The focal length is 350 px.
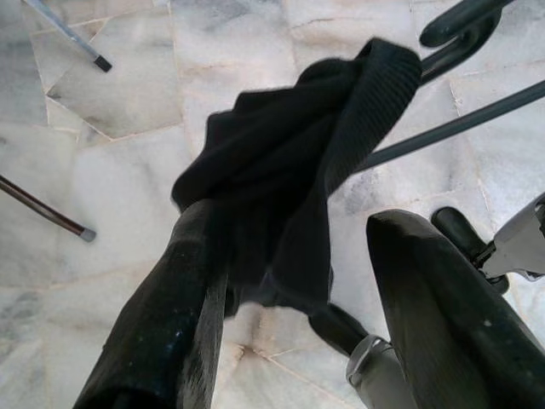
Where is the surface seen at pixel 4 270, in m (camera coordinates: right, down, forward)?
(-0.591, 0.143, 0.745)

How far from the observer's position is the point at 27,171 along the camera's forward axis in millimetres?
771

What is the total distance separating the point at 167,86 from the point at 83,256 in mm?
420

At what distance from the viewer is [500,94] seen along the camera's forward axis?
719 mm

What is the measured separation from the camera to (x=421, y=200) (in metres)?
0.69

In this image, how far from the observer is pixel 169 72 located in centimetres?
78.6

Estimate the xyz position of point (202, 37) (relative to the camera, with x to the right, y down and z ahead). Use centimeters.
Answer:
(-17.0, -39.0, 79.3)

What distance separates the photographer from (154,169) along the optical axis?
2.476 ft

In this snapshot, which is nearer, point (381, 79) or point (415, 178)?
point (381, 79)

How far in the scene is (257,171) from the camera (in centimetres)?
10.7

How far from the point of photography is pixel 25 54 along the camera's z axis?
0.81 m

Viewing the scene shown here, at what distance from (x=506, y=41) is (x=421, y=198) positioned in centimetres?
40.3

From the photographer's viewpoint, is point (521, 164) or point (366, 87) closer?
point (366, 87)

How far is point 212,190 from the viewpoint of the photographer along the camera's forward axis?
11.5cm

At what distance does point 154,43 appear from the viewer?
0.80m

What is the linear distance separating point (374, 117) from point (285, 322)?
25.21 inches

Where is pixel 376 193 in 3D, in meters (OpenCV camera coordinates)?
(0.208, -0.022, 0.704)

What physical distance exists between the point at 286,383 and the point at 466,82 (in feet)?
2.37

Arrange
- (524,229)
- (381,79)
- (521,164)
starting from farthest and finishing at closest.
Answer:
(521,164), (524,229), (381,79)

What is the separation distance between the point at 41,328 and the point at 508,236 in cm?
88.2

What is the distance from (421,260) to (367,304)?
0.64 metres

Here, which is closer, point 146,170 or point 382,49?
point 382,49

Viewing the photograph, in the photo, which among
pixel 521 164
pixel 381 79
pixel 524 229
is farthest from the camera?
pixel 521 164
